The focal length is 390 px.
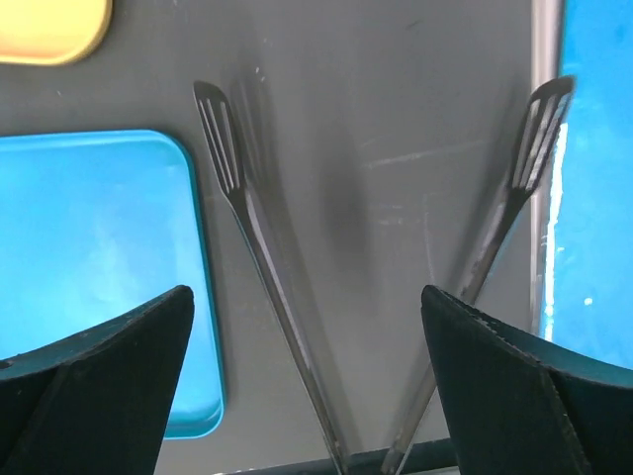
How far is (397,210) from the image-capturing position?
8.56 inches

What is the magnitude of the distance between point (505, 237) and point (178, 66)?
20.3 cm

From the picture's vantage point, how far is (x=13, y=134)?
0.213 metres

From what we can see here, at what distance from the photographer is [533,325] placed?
0.754 feet

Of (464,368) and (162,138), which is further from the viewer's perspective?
(162,138)

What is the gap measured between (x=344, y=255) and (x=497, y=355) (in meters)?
0.138

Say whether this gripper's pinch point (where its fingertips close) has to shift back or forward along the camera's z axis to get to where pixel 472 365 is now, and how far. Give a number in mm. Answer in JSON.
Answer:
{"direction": "back", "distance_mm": 46}

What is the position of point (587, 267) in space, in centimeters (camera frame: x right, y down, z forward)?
(15.6, 1.6, 22.1)

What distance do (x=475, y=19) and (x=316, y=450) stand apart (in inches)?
10.58

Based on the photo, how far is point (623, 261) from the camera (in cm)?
22.0

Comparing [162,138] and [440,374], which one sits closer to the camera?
[440,374]

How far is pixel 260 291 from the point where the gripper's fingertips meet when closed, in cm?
8.6

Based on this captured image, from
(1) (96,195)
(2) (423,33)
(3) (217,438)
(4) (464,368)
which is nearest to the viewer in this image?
(4) (464,368)

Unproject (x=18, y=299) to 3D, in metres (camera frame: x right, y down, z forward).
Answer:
(-0.181, 0.036, 0.233)

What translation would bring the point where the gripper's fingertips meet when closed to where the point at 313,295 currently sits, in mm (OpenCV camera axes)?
(2, 12, 80)

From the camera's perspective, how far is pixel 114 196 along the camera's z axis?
0.716ft

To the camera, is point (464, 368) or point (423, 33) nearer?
point (464, 368)

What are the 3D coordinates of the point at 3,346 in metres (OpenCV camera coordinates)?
(-0.196, 0.066, 0.239)

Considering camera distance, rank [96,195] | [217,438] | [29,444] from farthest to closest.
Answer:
[217,438] > [96,195] > [29,444]

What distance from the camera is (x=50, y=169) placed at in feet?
0.708

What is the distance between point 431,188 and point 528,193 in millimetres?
54

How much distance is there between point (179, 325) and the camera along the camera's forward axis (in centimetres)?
13.3

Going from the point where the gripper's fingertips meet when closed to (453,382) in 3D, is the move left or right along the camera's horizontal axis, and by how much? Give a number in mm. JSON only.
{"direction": "right", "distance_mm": 45}

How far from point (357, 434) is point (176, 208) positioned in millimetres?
180

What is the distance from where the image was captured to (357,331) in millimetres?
233

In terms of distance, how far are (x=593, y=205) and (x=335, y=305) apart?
15.6 centimetres

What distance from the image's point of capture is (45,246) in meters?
0.225
